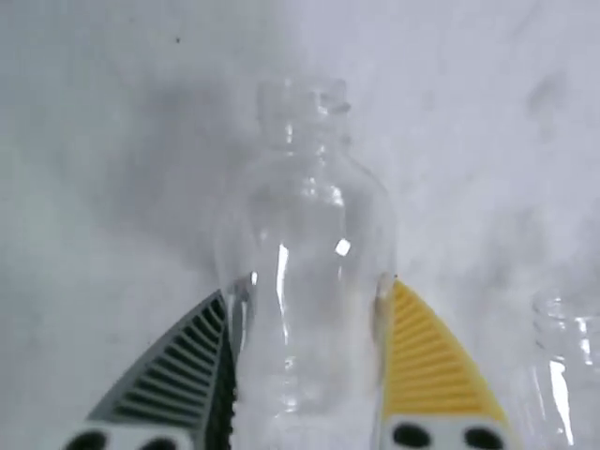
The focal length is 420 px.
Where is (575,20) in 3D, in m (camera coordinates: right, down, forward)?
(0.084, -0.063, 0.129)

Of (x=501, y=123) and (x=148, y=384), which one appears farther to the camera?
(x=501, y=123)

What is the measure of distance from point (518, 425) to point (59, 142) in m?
0.18

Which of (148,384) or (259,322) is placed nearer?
(148,384)

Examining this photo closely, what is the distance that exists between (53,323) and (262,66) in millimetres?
102

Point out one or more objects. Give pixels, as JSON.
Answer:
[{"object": "clear plastic bottle", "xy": [306, 226]}]

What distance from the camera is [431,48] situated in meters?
0.13

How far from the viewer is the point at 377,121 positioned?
0.13 metres

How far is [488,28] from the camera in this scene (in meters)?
0.13

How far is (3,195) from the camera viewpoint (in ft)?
0.41

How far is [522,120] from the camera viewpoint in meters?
0.13

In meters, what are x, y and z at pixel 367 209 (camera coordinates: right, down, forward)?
(0.022, -0.005, 0.141)

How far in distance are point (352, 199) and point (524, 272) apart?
0.06 meters

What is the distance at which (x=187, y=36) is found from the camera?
0.392 ft

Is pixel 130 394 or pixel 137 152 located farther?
pixel 137 152

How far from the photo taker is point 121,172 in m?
0.12

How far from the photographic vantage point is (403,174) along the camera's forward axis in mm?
132

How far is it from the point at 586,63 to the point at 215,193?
0.12 m
